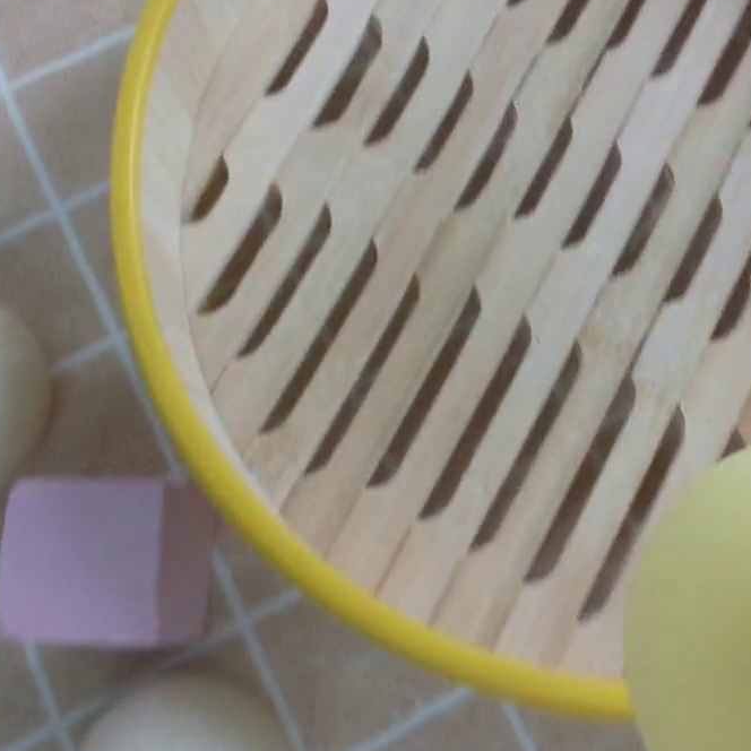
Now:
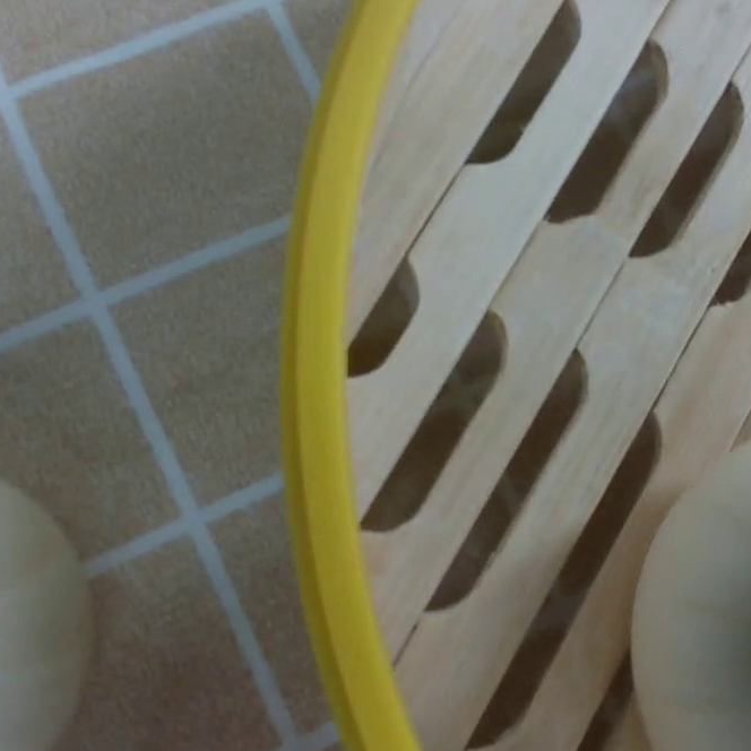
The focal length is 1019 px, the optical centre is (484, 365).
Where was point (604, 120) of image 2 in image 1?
[345, 68]
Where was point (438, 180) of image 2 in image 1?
[241, 107]
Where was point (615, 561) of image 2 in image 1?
[345, 323]
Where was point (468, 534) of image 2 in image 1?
[256, 310]
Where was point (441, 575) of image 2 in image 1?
[239, 333]
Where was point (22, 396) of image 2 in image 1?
[16, 265]
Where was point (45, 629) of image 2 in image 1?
[19, 374]
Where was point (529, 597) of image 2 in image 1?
[291, 344]
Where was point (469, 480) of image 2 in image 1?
[256, 279]
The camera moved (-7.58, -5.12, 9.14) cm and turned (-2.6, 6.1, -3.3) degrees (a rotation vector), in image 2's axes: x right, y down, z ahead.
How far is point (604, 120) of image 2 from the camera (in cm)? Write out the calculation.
Match in image 1: (345, 68)
Lens distortion: small
Without the rotation = (345, 68) rotated by (2.6, -6.1, 3.3) degrees = (249, 0)
Disparity in x = 249 − 604 = -355 px
Pixels from centre = 249 − 484 = -235 px
Depth = (focal length × move right − pixels from centre × move ahead) ÷ disparity = (1019 × (-7.58) − (-235) × 9.14) ÷ (-355) = (-7724.02 − (-2147.9)) ÷ (-355) = -5576.12 ÷ (-355) = 15.7 cm
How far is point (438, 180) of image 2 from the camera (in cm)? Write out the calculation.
Match in image 1: (241, 107)
Lens distortion: small
Without the rotation = (241, 107) rotated by (2.6, -6.1, 3.3) degrees = (136, 31)
Disparity in x = 136 − 438 = -302 px
Pixels from centre = 136 − 484 = -348 px
Depth = (focal length × move right − pixels from centre × move ahead) ÷ disparity = (1019 × (-7.58) − (-348) × 9.14) ÷ (-302) = (-7724.02 − (-3180.72)) ÷ (-302) = -4543.3 ÷ (-302) = 15.0 cm
